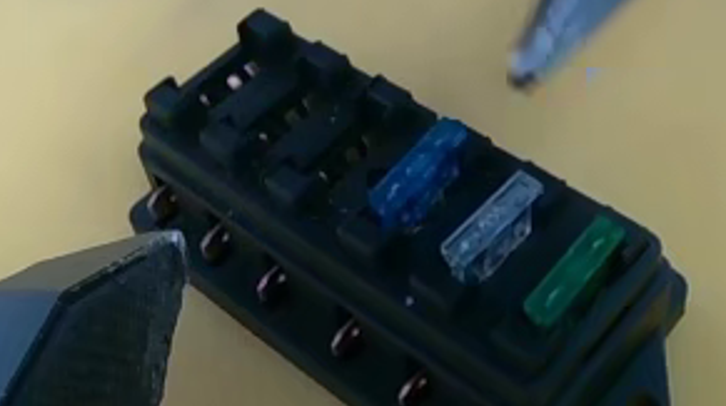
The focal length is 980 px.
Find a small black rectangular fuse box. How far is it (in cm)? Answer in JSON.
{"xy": [490, 312], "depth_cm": 15.1}
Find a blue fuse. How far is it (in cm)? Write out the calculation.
Pixel: (407, 193)
Edge pixels: (380, 221), (467, 129)
Span in pixels = √((467 - 380)² + (221 - 129)²) = 127 px
Real span ≈ 2.1 cm
Distance from the camera = focal length × real span / span in pixels = 980 × 2.1 / 127 = 16.2 cm
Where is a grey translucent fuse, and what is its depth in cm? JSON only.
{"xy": [495, 230], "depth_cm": 15.3}
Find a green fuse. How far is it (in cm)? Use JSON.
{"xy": [567, 280], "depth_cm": 14.8}
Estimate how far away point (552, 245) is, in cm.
15.6
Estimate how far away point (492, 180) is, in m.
0.16
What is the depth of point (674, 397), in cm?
16.7
